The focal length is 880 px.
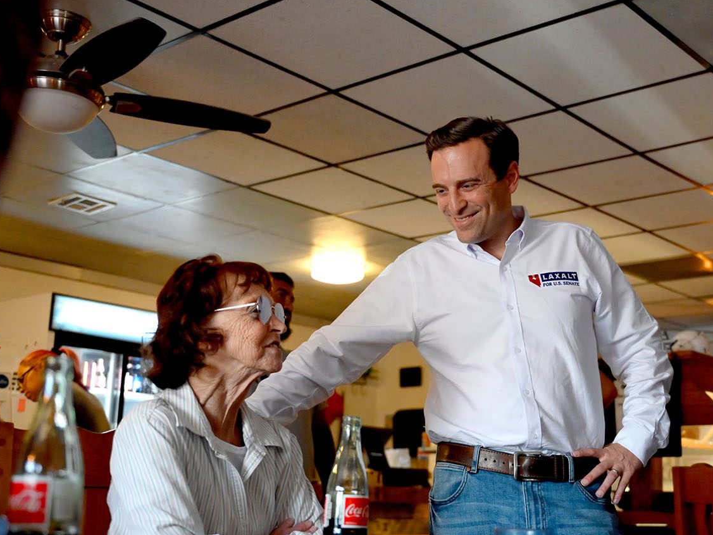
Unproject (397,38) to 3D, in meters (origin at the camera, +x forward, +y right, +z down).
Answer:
(3.72, 0.17, -0.95)

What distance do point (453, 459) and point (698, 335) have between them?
126 inches

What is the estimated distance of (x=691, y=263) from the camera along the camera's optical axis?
23.1 feet

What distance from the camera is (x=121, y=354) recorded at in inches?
324

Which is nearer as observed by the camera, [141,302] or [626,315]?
[626,315]

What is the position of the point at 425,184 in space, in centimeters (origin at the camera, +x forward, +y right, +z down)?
(550, 43, -51)

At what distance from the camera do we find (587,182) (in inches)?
209

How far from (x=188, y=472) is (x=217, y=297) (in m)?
0.44

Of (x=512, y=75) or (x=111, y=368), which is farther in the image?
(x=111, y=368)

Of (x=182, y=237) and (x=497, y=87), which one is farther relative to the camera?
(x=182, y=237)

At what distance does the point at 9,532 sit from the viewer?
32.5 inches

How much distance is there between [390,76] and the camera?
4.07 metres

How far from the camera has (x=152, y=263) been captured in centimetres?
797

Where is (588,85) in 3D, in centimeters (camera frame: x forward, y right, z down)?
(405, 107, -84)

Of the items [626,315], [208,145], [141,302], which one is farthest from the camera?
[141,302]

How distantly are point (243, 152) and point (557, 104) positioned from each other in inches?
72.2

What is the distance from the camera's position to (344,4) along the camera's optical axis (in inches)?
137

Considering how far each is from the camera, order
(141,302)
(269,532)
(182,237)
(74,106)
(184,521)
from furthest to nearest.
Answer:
(141,302) → (182,237) → (74,106) → (269,532) → (184,521)

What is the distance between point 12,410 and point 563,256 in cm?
650

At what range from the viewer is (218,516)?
1.65m

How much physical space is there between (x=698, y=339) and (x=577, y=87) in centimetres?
158

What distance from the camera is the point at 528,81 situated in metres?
4.04

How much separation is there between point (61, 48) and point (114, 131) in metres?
1.13
